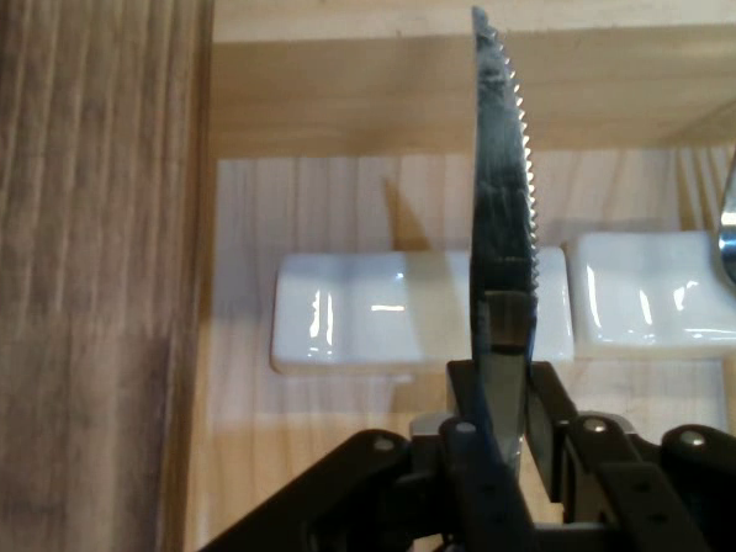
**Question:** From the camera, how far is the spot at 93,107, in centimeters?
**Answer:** 18.7 centimeters

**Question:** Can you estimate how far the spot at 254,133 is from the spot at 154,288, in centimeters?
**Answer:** 10.9 centimeters

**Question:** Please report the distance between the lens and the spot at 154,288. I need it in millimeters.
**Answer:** 177 millimeters

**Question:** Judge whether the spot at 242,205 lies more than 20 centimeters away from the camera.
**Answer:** yes

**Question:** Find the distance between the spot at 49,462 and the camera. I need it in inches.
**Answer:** 6.7 inches

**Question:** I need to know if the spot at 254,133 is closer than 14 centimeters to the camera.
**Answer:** no

